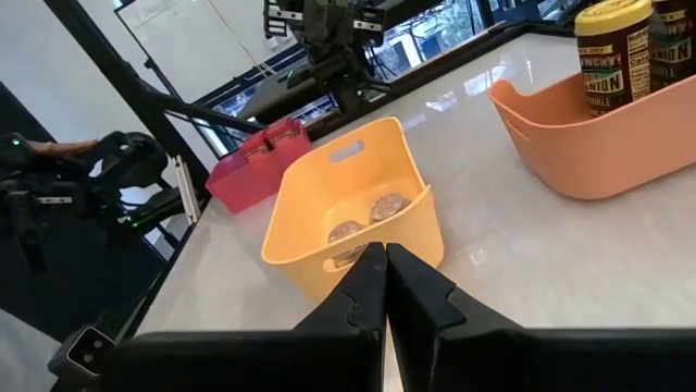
### Can you tell how far the point at (297, 78) is from the camera in inches? Just the number.
40.9

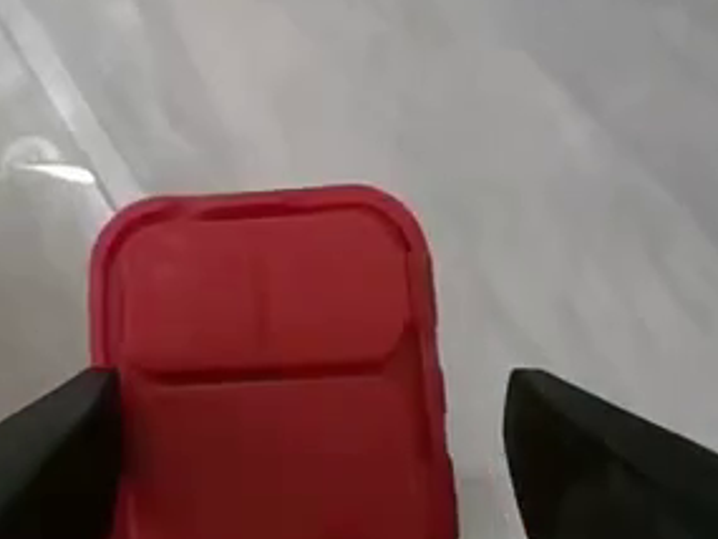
### Can you tell how far the point at (369, 396) is from the camera in inches? Just the number.
4.2

